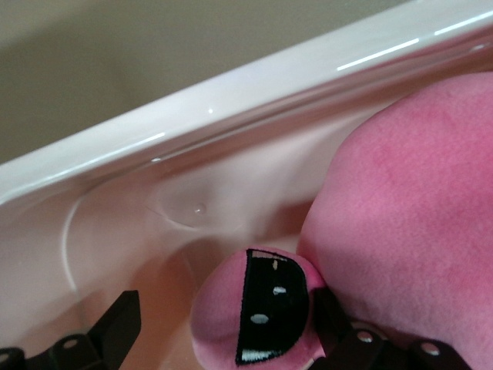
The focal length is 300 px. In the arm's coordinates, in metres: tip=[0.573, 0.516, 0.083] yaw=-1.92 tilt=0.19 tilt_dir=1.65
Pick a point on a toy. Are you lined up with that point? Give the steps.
Toy: pixel (397, 230)
Spot straight below the gripper: (228, 294)
Error right in the image ≈ 0.076 m
Error up in the image ≈ 0.049 m
Image right, in the arm's axes = (cos(yaw), sin(yaw)) = (cos(-1.92), sin(-1.92)) = (-0.342, -0.940)
Image up, in the arm's axes = (-sin(yaw), cos(yaw)) = (0.940, -0.342)
Move = error right × image right + error up × image up = 0.076 × (-0.342, -0.940) + 0.049 × (0.940, -0.342) = (0.020, -0.088) m
Goal = tip + move = (0.573, 0.516) + (0.020, -0.088) = (0.593, 0.428) m
Length of the move = √(0.020² + (-0.088)²) = 0.090 m
Lined up (within 0.02 m)? 0.090 ≥ 0.02, so no
